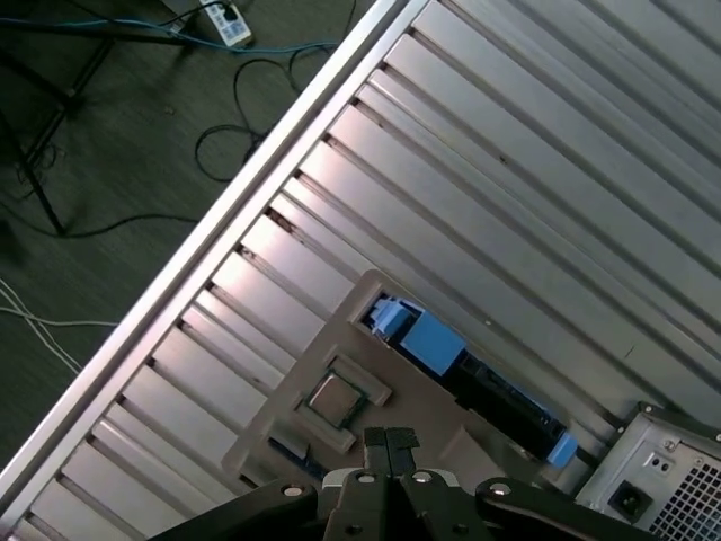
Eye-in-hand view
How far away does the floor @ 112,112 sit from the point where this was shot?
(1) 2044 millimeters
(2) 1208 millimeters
(2) 1208 millimeters
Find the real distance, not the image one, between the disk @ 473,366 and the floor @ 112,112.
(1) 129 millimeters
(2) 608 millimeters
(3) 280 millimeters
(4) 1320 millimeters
(4) 1320 millimeters
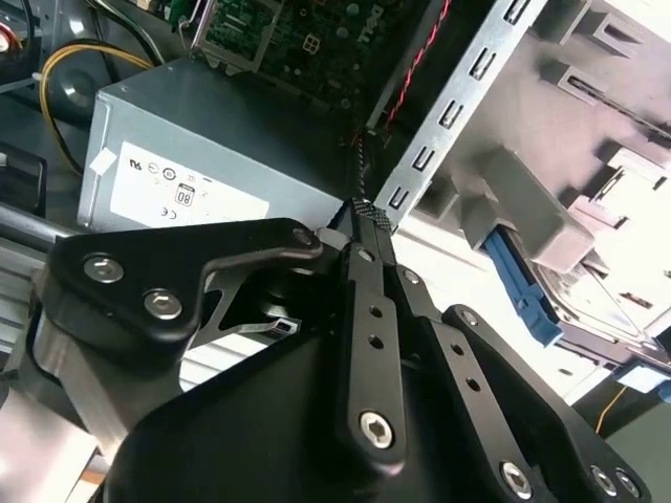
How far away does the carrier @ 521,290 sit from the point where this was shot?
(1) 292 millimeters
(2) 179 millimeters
(1) 292 millimeters
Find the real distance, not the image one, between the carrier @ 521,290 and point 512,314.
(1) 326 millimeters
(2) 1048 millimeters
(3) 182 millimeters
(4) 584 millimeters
(3) 182 millimeters
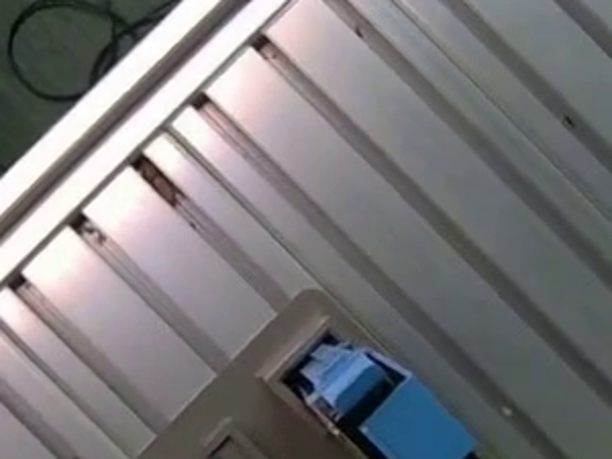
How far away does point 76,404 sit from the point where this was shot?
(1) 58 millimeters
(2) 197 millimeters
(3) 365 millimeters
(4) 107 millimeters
(3) 365 millimeters
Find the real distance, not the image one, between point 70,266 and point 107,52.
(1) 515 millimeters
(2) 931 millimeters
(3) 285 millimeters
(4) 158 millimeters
(2) 931 millimeters
